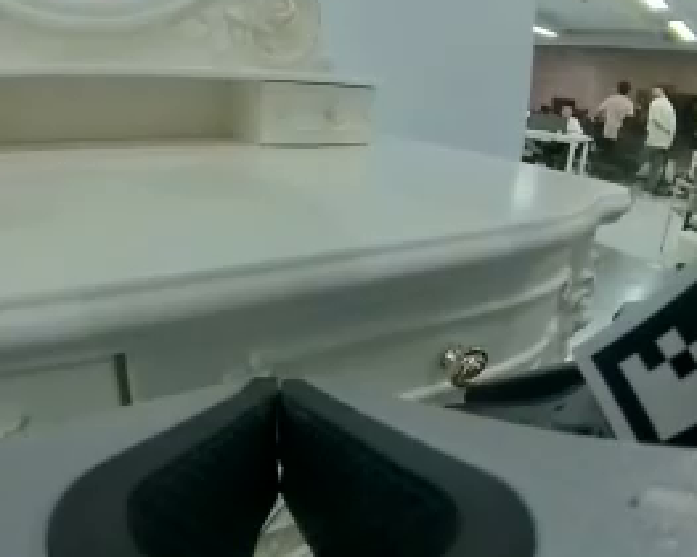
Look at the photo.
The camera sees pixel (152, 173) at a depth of 280 millimetres.
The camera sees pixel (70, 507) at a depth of 55 millimetres.
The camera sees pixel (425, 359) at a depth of 256 millimetres.
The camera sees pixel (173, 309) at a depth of 146 millimetres.
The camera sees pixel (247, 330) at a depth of 175 millimetres.
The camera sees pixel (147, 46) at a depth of 390 millimetres.
